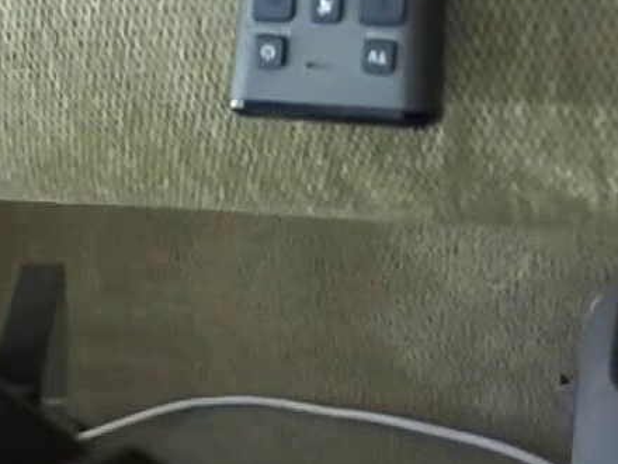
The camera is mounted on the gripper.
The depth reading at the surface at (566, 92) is 27.9 centimetres.
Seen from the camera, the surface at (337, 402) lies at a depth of 117.5 centimetres.
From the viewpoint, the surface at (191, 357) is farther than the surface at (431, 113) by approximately 95.9 centimetres.
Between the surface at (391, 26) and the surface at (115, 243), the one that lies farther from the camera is the surface at (115, 243).
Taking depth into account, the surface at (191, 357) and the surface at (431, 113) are 98.9 centimetres apart.
